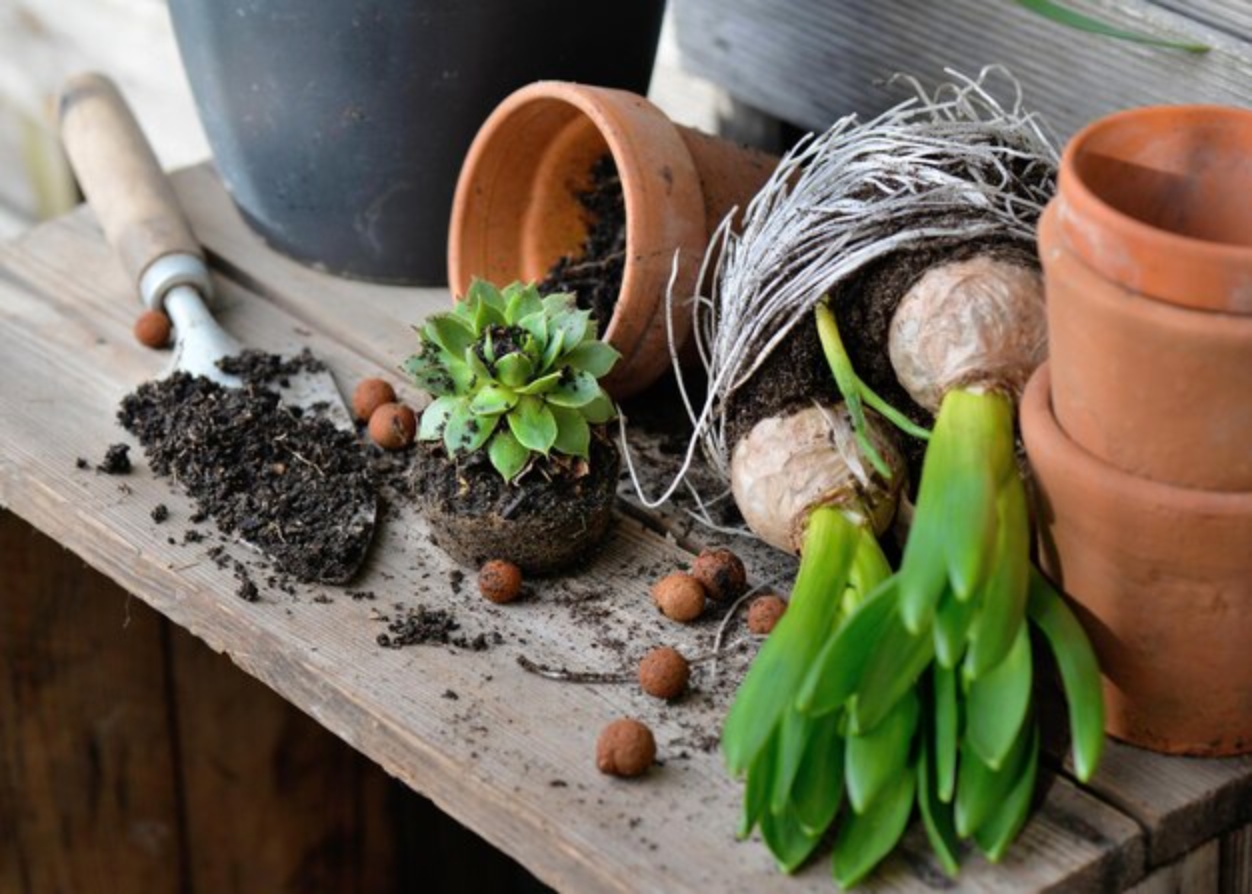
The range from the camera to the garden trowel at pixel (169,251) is 44.6 inches.
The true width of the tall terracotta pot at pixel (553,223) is 4.0 inches.
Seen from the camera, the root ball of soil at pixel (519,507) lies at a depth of 38.2 inches.
